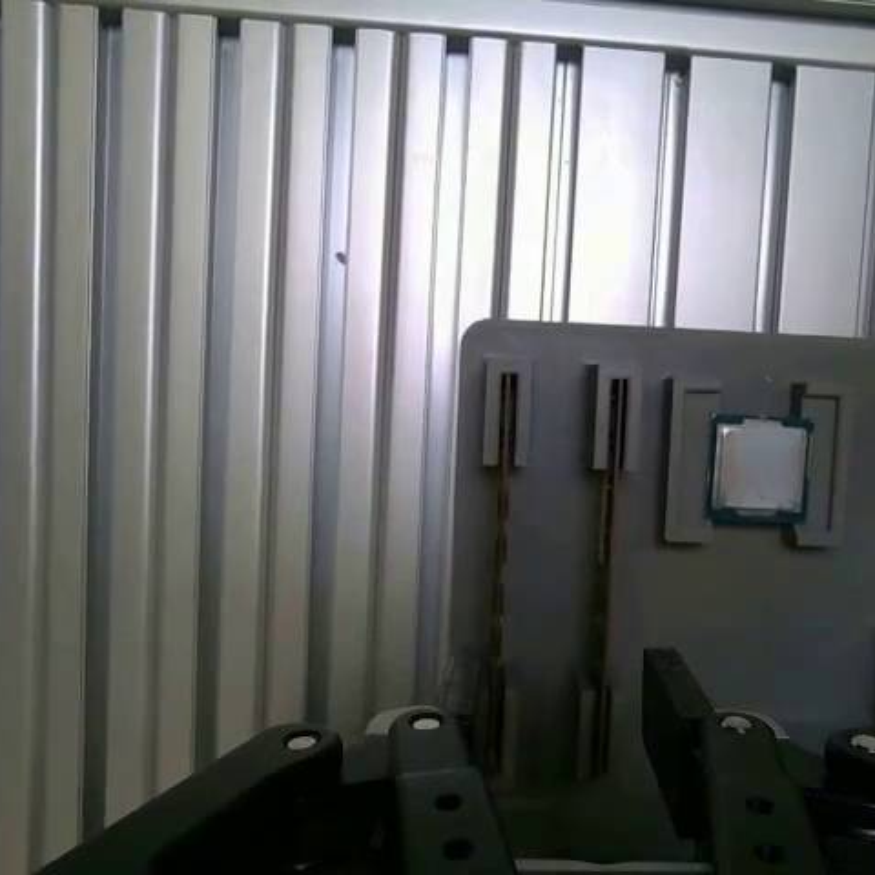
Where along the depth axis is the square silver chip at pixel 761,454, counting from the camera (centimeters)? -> 24.7 cm
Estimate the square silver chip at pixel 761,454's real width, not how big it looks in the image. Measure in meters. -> 0.033 m
